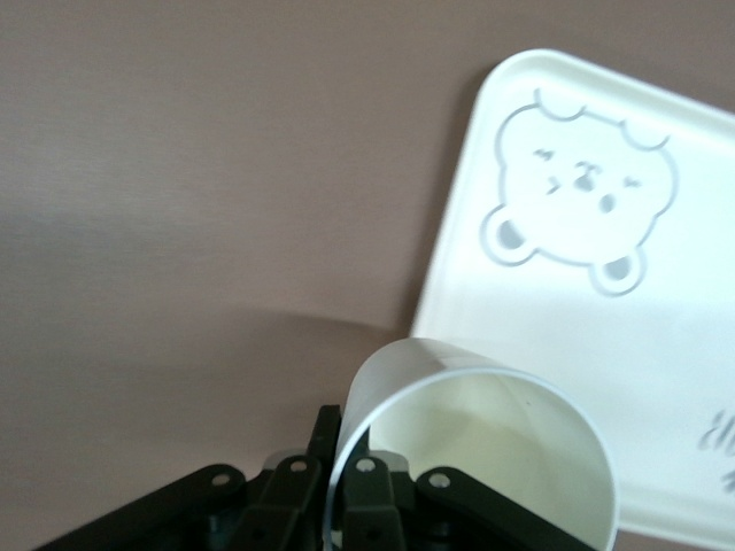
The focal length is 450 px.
closest between the tray @ <642, 344> and the cup @ <482, 448>:
The cup
the cup @ <482, 448>–the tray @ <642, 344> distance:
4.8 in
viewer distance to point <21, 450>:
8.1 in
point <289, 443> range from camera:
8.7 in
point <356, 98> camera distance:
8.5 in
Euclidean distance point <176, 465> to point <289, 443>:
2.2 in
point <176, 465> range from camera:
8.4 in
point <526, 311> distance from viewpoint:
9.0 in
